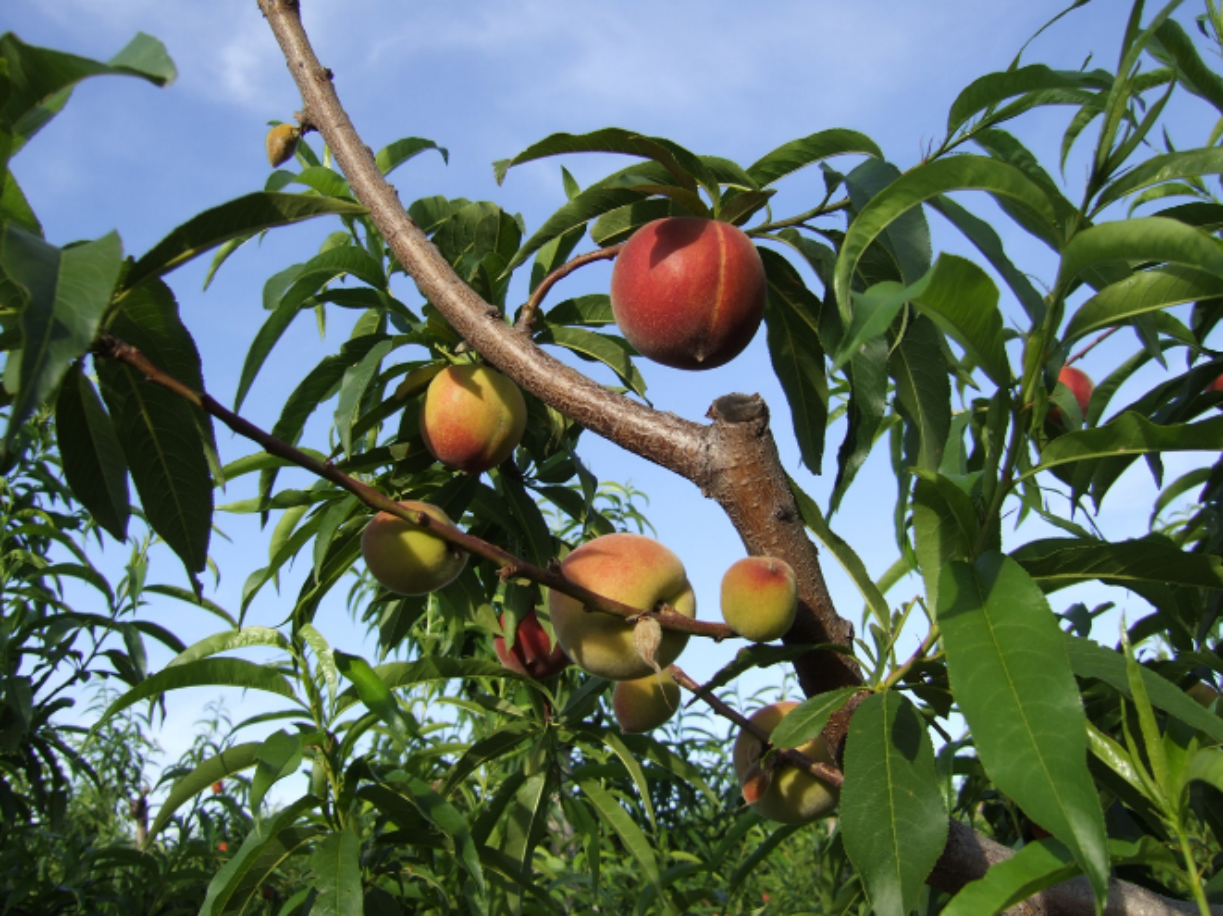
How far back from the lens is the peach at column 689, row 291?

56.7 centimeters

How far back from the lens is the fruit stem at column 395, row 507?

51.5 centimeters

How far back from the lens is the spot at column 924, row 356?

60.6 centimeters

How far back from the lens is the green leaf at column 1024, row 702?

40.4 centimeters

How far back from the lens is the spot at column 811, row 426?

63.1 centimeters

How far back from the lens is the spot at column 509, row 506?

75.2 centimeters

